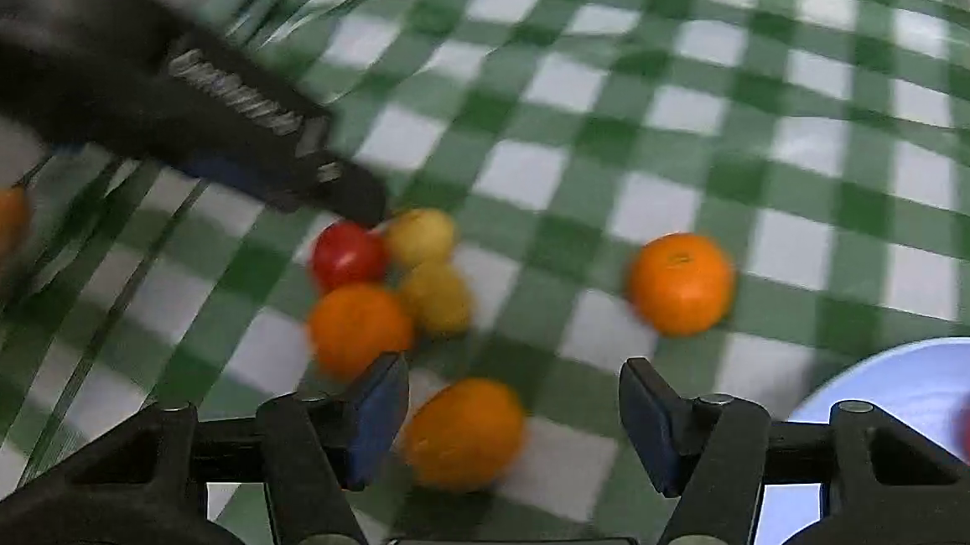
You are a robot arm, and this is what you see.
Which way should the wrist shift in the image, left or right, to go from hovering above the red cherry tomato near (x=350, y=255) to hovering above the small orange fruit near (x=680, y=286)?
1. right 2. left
1
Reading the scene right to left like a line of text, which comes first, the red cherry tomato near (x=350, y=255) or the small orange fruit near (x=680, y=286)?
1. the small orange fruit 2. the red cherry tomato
1
